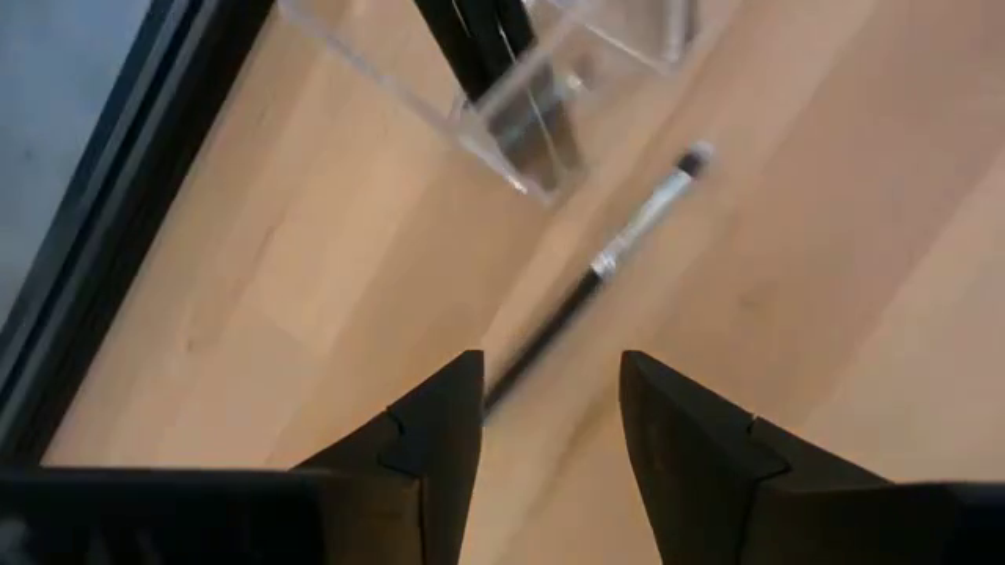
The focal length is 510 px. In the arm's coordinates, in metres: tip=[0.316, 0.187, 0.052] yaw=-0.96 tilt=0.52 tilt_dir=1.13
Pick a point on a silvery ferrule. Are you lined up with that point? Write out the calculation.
Silvery ferrule: pixel (655, 204)
Where the gripper would land: (586, 363)
Gap right in the image ≈ 0.023 m
Gap up in the image ≈ 0.049 m
Image right, in the arm's axes = (cos(yaw), sin(yaw)) = (cos(-0.96), sin(-0.96)) = (0.574, -0.819)
Image up, in the arm's axes = (-sin(yaw), cos(yaw)) = (0.819, 0.574)
Move = gap right × image right + gap up × image up = 0.023 × (0.574, -0.819) + 0.049 × (0.819, 0.574) = (0.053, 0.009) m
Target = tip + move = (0.316, 0.187) + (0.053, 0.009) = (0.369, 0.196) m
Length of the move = √(0.053² + 0.009²) = 0.054 m
Lined up (within 0.02 m)? 0.054 ≥ 0.02, so no
